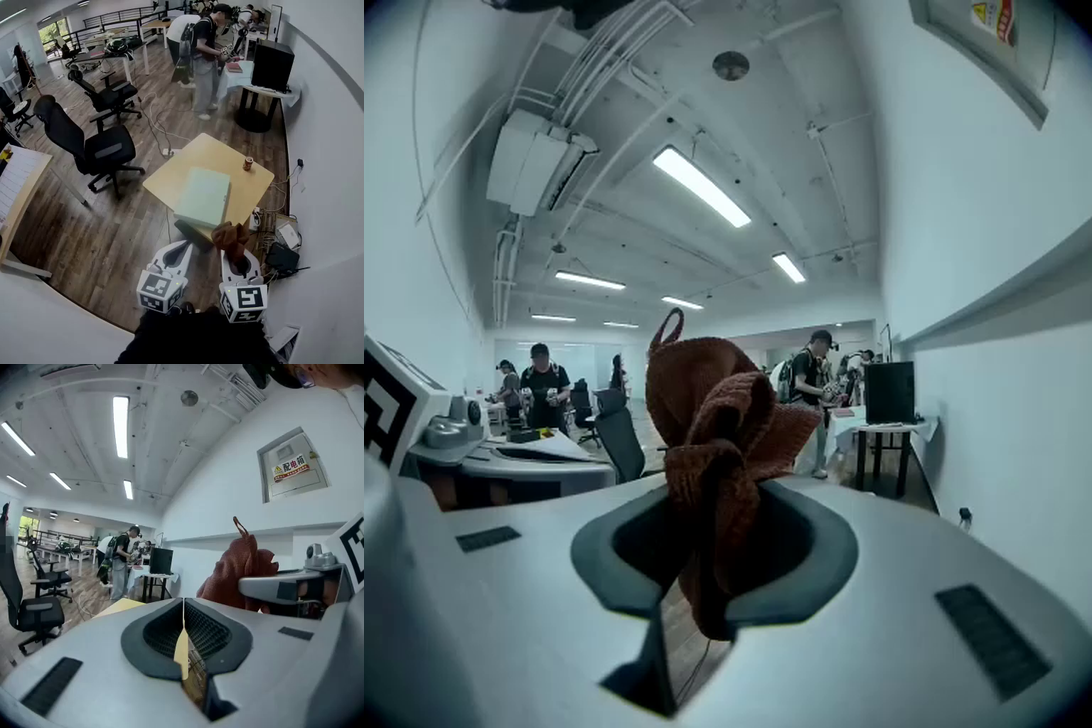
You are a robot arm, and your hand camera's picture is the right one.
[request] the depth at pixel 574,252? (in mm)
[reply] 3275 millimeters
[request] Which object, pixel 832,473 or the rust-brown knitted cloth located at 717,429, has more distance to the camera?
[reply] pixel 832,473
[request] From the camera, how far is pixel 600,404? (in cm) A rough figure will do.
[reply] 128 centimeters
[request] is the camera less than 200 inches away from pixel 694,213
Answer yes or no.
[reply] yes
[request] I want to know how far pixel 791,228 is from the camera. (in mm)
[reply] 2970 millimeters
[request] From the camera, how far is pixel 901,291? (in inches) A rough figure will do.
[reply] 82 inches
